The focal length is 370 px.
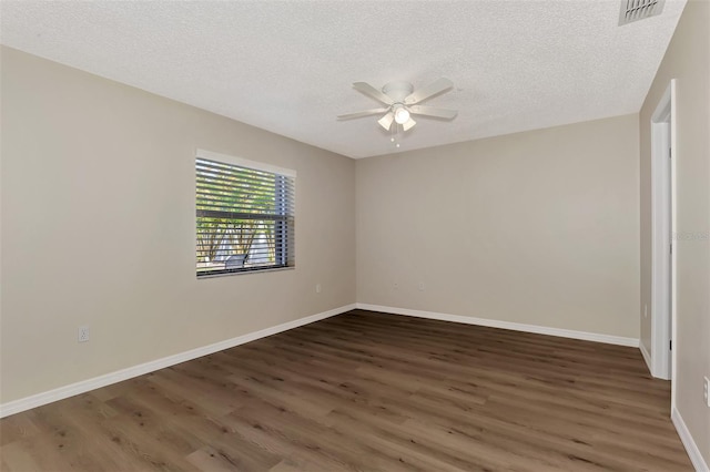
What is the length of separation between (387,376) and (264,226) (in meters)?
2.39

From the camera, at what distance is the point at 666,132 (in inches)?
121

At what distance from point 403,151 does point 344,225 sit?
1.48 meters

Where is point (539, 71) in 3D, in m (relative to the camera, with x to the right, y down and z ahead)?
(1.48, -1.32, 2.93)

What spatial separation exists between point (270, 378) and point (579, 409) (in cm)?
237

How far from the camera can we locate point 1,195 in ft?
8.27

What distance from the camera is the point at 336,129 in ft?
14.6

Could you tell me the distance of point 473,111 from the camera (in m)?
3.87

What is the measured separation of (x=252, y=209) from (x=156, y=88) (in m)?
1.60

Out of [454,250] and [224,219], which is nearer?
[224,219]

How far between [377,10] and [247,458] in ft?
8.70

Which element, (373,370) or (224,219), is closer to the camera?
(373,370)

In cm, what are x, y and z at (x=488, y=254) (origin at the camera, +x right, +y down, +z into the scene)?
(180, 25, 492)

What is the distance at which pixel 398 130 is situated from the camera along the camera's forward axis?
4.23 m

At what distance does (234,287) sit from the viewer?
162 inches

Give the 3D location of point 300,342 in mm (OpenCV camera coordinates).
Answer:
(-630, 1227, 4199)

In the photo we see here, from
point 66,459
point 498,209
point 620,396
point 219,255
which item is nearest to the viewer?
point 66,459

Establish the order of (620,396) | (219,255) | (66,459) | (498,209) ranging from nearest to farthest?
(66,459) → (620,396) → (219,255) → (498,209)

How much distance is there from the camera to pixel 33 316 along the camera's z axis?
266cm

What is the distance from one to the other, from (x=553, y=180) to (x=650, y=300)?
5.73ft

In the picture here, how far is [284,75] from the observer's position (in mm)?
3008

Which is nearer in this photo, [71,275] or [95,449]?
[95,449]

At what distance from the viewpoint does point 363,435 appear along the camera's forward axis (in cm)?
223
